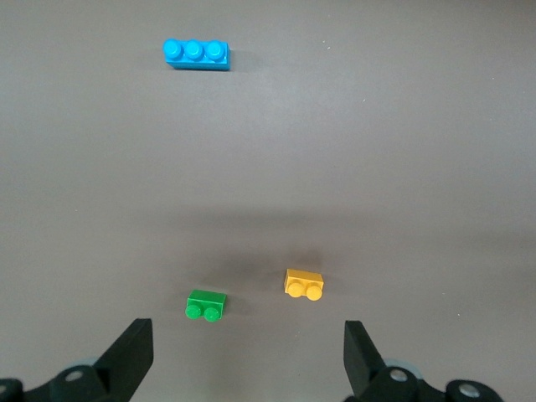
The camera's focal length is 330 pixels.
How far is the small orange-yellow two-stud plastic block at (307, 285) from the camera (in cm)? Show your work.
Physical size ≈ 6.2 cm
Endpoints: (285, 282), (321, 288)
Size in pixels = sqrt((321 - 285)^2 + (288 - 282)^2) = 36 px
Depth = focal length * physical size / size in pixels = 330 * 6.2 / 36 = 56.8 cm
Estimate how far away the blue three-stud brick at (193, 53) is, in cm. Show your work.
Physical size ≈ 9.6 cm
Endpoints: (164, 53), (229, 55)
Size in pixels = sqrt((229 - 164)^2 + (55 - 53)^2) = 65 px
Depth = focal length * physical size / size in pixels = 330 * 9.6 / 65 = 48.7 cm
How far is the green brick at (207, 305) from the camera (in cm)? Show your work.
Physical size ≈ 6.4 cm
Endpoints: (186, 302), (223, 308)
Size in pixels = sqrt((223 - 186)^2 + (308 - 302)^2) = 37 px
Depth = focal length * physical size / size in pixels = 330 * 6.4 / 37 = 57.1 cm
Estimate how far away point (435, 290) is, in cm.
59.5
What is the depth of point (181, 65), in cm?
51.0
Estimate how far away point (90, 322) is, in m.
0.609
